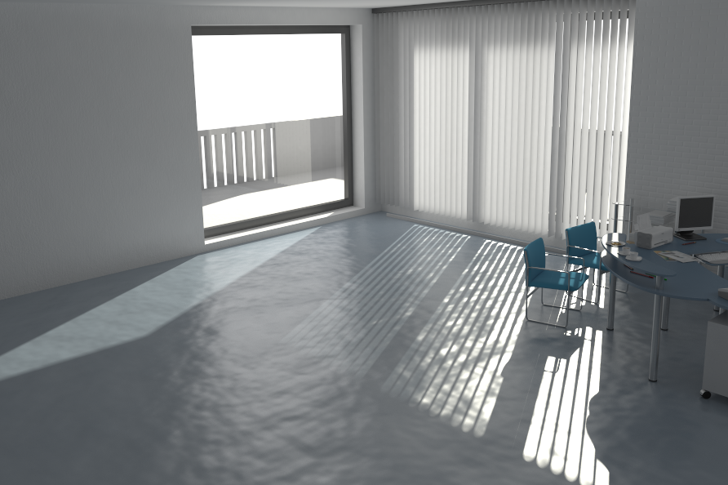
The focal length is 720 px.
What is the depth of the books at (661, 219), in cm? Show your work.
Opposite edges: (649, 219), (674, 217)
True span ≈ 27.6 cm
Apparent span = √((674 - 649)² + (219 - 217)²) = 25 px
Distance from the camera = focal length × true span / apparent span = 720 × 27.6 / 25 = 794.9 cm
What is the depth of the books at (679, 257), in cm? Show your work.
Opposite edges: (655, 252), (699, 260)
True span ≈ 38.7 cm
Apparent span = √((699 - 655)² + (260 - 252)²) = 45 px
Distance from the camera = focal length × true span / apparent span = 720 × 38.7 / 45 = 619.2 cm
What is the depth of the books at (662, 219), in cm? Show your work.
Opposite edges: (649, 219), (675, 216)
True span ≈ 27.8 cm
Apparent span = √((675 - 649)² + (219 - 216)²) = 26 px
Distance from the camera = focal length × true span / apparent span = 720 × 27.8 / 26 = 769.8 cm
